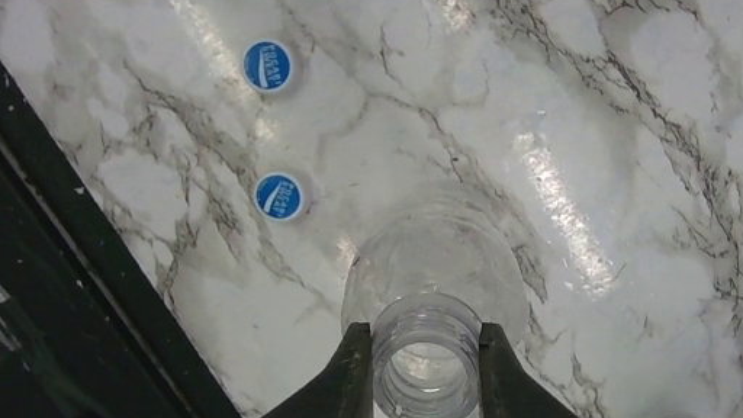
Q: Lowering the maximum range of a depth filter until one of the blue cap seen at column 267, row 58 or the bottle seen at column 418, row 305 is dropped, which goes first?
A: the blue cap
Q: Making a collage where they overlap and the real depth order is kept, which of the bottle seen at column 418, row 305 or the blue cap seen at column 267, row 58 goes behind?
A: the blue cap
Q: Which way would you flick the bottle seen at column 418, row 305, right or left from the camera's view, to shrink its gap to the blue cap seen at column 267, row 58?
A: left
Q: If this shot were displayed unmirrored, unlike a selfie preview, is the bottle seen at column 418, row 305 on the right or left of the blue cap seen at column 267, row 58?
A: right
